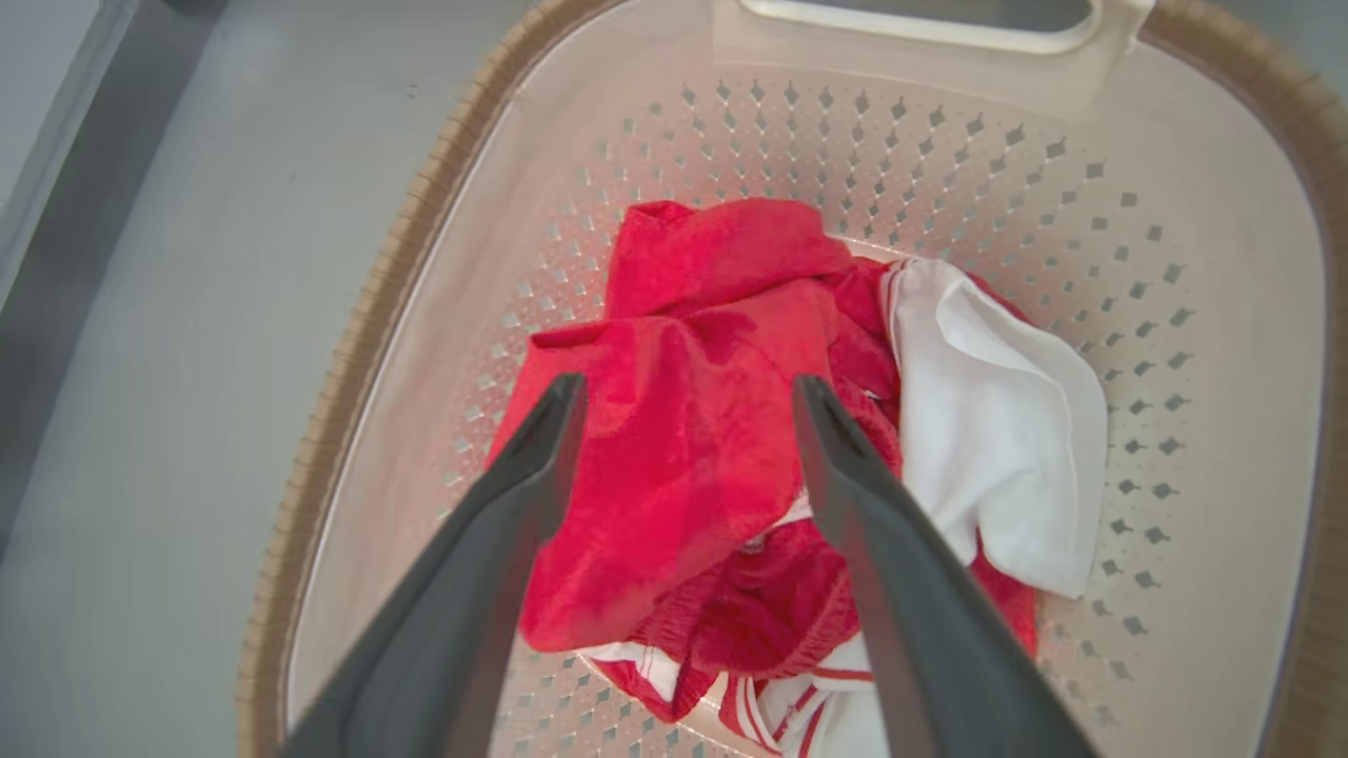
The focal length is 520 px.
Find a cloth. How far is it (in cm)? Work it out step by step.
Pixel: (1004, 419)
Opposite edges: (987, 292), (1020, 580)
Span in the image = sqrt((1020 - 987)^2 + (580 - 292)^2) = 290 px
Physical span: about 10.7 cm
Distance = focal length * physical span / span in the image = 520 * 10.7 / 290 = 19.2 cm
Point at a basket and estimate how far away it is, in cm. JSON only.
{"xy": [1102, 159], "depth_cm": 15.2}
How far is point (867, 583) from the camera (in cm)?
7.3
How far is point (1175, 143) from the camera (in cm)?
13.3
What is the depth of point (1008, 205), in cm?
18.9
